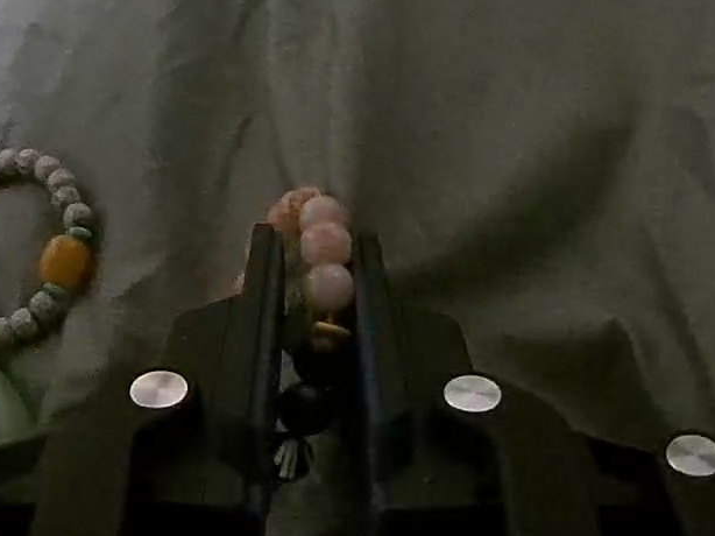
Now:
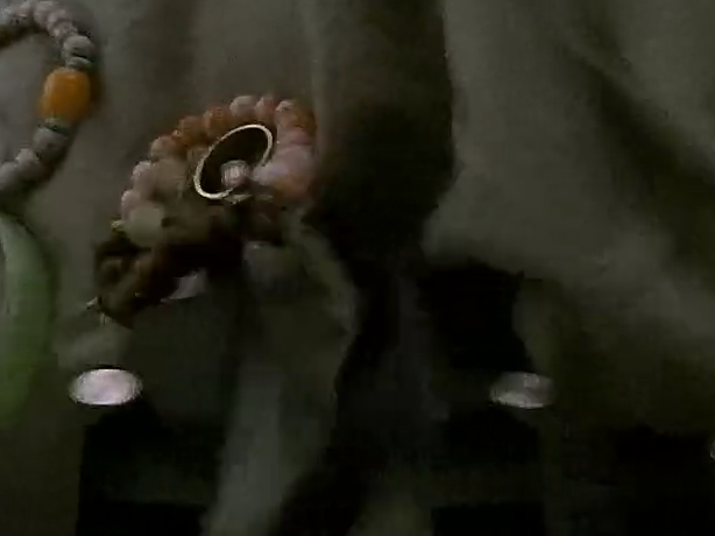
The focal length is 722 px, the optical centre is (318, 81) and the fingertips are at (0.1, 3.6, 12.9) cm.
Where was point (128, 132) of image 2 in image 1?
[127, 319]
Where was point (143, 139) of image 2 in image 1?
[142, 330]
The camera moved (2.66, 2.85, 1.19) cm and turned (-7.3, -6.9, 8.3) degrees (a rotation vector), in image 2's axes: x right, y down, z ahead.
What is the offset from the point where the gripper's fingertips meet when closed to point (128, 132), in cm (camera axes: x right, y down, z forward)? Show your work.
Same point in image 1: (127, 319)
Lens distortion: significant, but it mostly cancels in the depth
With the camera's turn undone = (127, 319) rotated by (7.3, 6.9, -8.3) degrees = (250, 234)
Disparity in x = 250 - 128 = 122 px
Pixels from centre = 250 - 318 = -68 px
Depth = (focal length * move right - pixels from centre * move ahead) / disparity = (722 * 2.66 - (-68) * 1.19) / 122 = (1920.52 - (-80.92)) / 122 = 2001.44 / 122 = 16.4 cm
Right of the camera = (x - centre x) * depth / focal length = (128 - 318) * 16.4 / 722 = -4.3 cm
Down from the camera = (y - centre y) * depth / focal length = (132 - 81) * 16.4 / 722 = 1.2 cm
From the fingertips = (right, down, depth) - fingertips = (-4.3, 1.2, 16.4) - (0.1, 3.6, 12.9) = (-4.4, -2.4, 3.5) cm
Between the fingers? no
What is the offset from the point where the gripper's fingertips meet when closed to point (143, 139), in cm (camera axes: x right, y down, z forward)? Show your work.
Same point in image 1: (142, 330)
Lens distortion: significant, but it mostly cancels in the depth
With the camera's turn undone = (142, 330) rotated by (7.3, 6.9, -8.3) degrees = (265, 243)
Disparity in x = 265 - 143 = 122 px
Pixels from centre = 265 - 318 = -53 px
Depth = (focal length * move right - pixels from centre * move ahead) / disparity = (722 * 2.66 - (-53) * 1.19) / 122 = (1920.52 - (-63.07)) / 122 = 1983.59 / 122 = 16.3 cm
Right of the camera = (x - centre x) * depth / focal length = (143 - 318) * 16.3 / 722 = -4.0 cm
Down from the camera = (y - centre y) * depth / focal length = (139 - 81) * 16.3 / 722 = 1.3 cm
From the fingertips = (right, down, depth) - fingertips = (-4.0, 1.3, 16.3) - (0.1, 3.6, 12.9) = (-4.1, -2.3, 3.4) cm
Between the fingers? no
